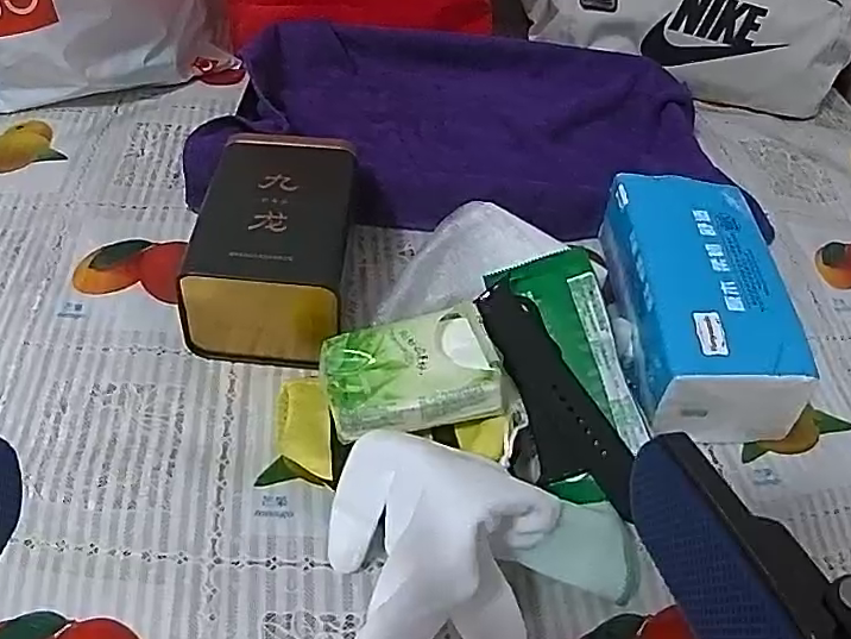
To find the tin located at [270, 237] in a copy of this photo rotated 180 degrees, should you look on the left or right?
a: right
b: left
a

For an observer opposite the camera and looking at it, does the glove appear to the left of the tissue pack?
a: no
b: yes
a

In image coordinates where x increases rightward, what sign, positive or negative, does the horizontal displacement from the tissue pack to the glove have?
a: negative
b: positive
a

